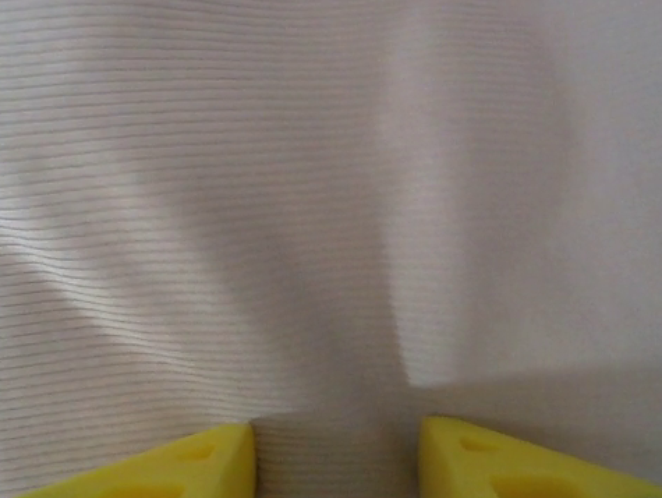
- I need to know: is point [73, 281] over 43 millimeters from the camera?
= yes
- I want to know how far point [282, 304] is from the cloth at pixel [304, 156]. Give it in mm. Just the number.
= 29
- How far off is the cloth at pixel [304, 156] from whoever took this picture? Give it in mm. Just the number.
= 105
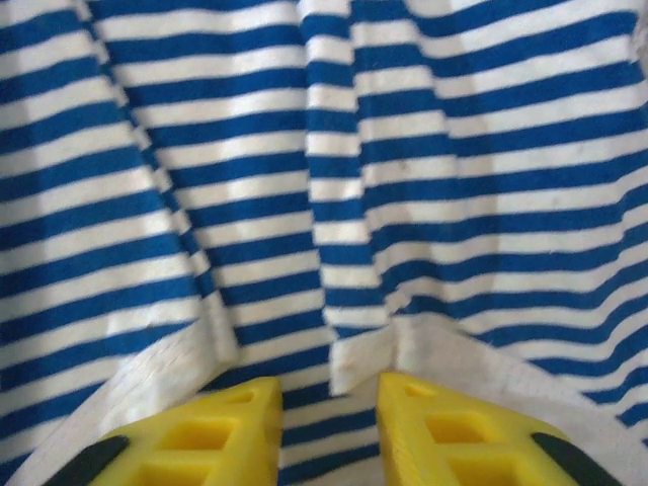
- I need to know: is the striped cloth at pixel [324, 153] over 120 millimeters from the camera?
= no
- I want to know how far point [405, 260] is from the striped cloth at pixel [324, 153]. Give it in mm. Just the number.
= 33
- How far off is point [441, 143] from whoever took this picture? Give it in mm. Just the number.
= 96
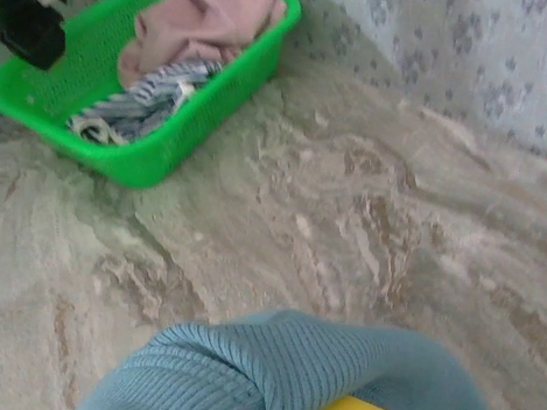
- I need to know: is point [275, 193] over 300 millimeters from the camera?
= yes
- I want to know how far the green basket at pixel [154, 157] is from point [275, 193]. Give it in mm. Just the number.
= 142
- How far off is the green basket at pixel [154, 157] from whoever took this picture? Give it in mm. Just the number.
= 506
